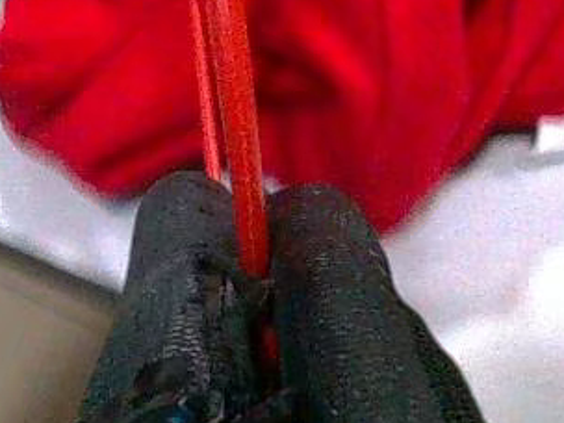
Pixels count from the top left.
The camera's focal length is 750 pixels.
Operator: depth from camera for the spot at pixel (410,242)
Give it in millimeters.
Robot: around 196mm
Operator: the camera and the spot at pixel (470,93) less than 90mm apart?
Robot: no
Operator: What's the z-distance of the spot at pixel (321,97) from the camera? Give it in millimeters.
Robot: around 180mm
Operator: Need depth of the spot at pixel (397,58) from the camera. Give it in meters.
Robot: around 0.169m
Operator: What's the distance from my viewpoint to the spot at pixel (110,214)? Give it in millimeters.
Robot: around 222mm
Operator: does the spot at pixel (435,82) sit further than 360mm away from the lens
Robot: no
